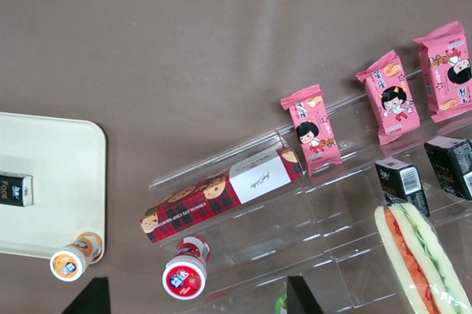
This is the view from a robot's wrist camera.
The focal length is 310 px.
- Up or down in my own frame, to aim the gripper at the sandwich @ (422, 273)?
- down
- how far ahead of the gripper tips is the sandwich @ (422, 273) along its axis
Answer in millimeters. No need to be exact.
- approximately 154 mm
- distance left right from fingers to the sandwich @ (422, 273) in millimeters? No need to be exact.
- 218 mm right
